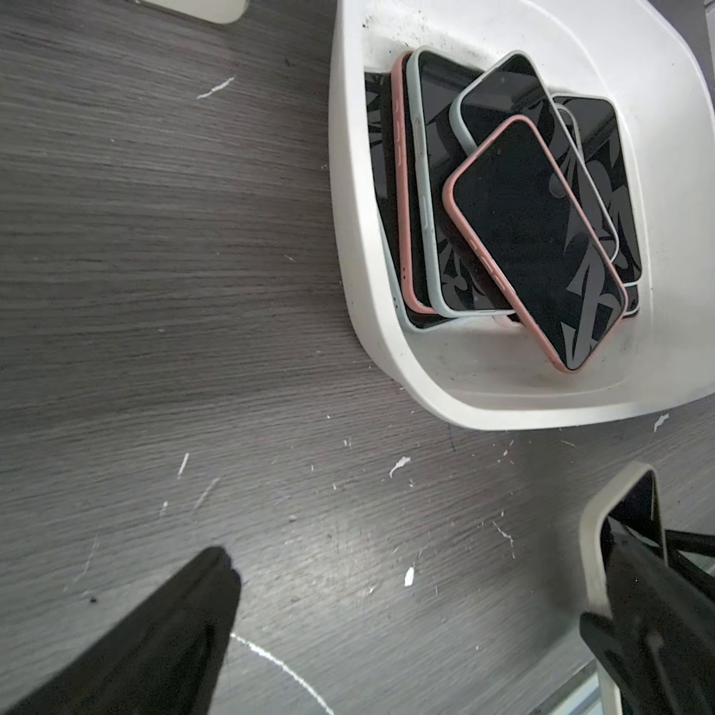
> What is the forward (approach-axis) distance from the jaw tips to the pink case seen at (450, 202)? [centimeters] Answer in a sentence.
The along-axis distance from the fingertips to the pink case seen at (450, 202) works out to 17.3 cm.
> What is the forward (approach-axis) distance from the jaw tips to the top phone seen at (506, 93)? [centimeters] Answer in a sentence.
The along-axis distance from the fingertips to the top phone seen at (506, 93) works out to 23.4 cm.
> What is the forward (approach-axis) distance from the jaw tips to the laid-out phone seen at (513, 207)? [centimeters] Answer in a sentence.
The along-axis distance from the fingertips to the laid-out phone seen at (513, 207) works out to 19.4 cm.
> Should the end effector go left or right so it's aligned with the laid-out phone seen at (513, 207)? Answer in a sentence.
Compared with the jaws, the laid-out phone seen at (513, 207) is off to the right.
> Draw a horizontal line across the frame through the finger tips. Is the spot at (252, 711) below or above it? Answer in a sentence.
The spot at (252, 711) appears below the finger tips in the frame.
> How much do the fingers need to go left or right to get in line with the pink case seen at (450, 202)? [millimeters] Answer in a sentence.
The lateral move that lines the hand up with the pink case seen at (450, 202) is 20 mm to the right.
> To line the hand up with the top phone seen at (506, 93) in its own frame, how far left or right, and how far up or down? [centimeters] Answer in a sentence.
The in-plane displacement from the gripper axis to the top phone seen at (506, 93) amounts to 5.9 cm to the right and 10.7 cm up.
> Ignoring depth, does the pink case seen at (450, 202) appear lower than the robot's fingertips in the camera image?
No.
